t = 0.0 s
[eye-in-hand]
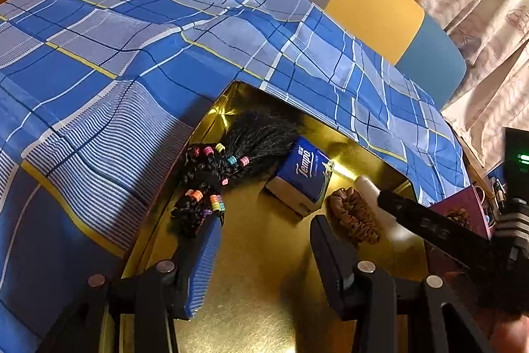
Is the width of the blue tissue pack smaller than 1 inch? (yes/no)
no
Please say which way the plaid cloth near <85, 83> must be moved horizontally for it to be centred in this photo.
right
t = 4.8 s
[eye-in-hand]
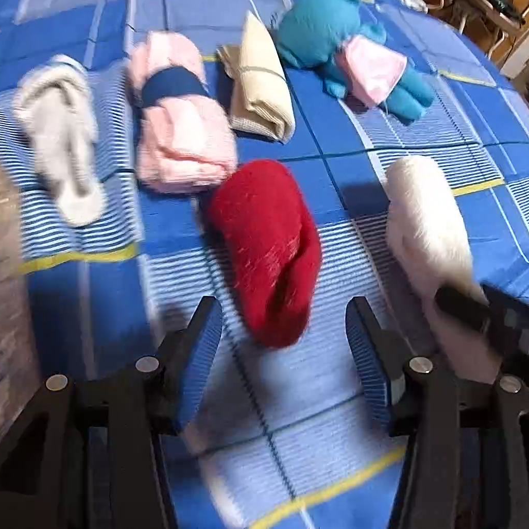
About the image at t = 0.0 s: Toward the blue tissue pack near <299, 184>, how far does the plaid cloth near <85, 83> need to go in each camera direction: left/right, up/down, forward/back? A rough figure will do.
right by 9 inches, down by 4 inches, forward by 0 inches
